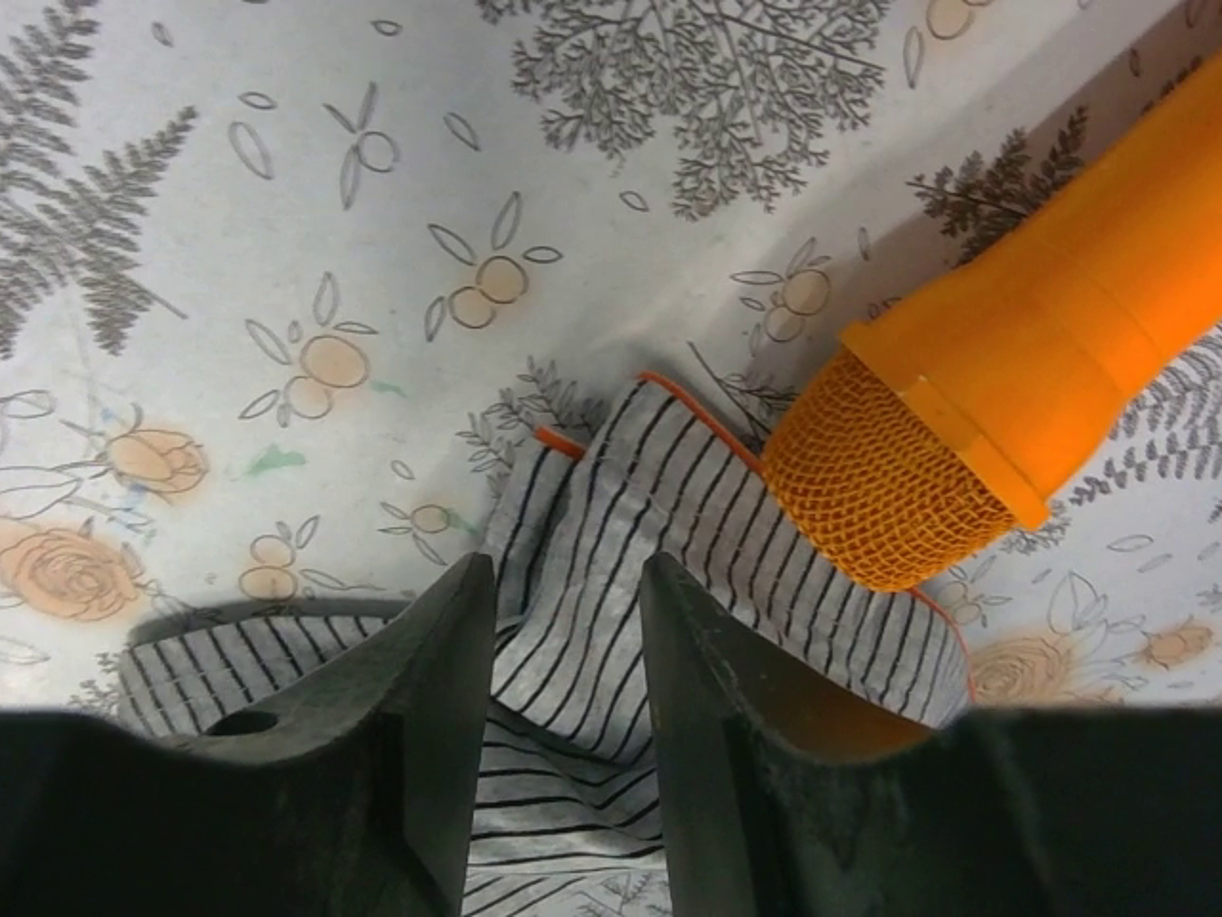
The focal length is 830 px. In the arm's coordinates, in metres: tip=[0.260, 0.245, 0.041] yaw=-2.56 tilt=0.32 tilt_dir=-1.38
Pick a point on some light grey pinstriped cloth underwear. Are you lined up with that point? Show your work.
Light grey pinstriped cloth underwear: at (661, 491)
Spot straight below the gripper: (558, 522)
Error right in the image ≈ 0.020 m
Error up in the image ≈ 0.005 m
Image right, in the arm's axes = (cos(yaw), sin(yaw)) = (cos(-2.56), sin(-2.56)) = (-0.836, -0.549)
Image up, in the arm's axes = (-sin(yaw), cos(yaw)) = (0.549, -0.836)
Move = error right × image right + error up × image up = 0.020 × (-0.836, -0.549) + 0.005 × (0.549, -0.836) = (-0.014, -0.015) m
New position = tip + move = (0.260, 0.245) + (-0.014, -0.015) = (0.246, 0.230) m
Distance to move = √((-0.014)² + (-0.015)²) = 0.021 m
Lined up (within 0.02 m)? 0.021 ≥ 0.02, so no
